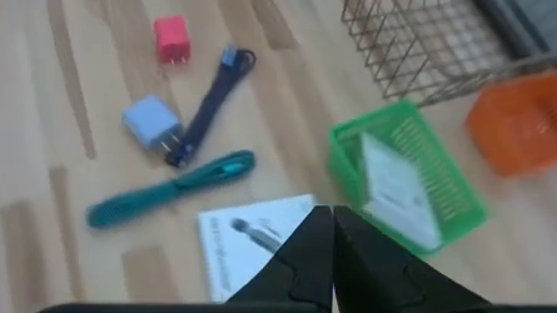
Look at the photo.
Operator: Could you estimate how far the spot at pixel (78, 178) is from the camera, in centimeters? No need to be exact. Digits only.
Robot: 40
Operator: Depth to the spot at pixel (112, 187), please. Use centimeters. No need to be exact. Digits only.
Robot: 40
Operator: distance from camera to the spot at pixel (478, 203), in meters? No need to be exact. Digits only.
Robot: 0.41
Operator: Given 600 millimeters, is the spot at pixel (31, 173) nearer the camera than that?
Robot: Yes.
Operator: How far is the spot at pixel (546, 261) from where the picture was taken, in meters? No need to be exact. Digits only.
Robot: 0.47
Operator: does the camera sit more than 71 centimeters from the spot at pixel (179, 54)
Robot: No.
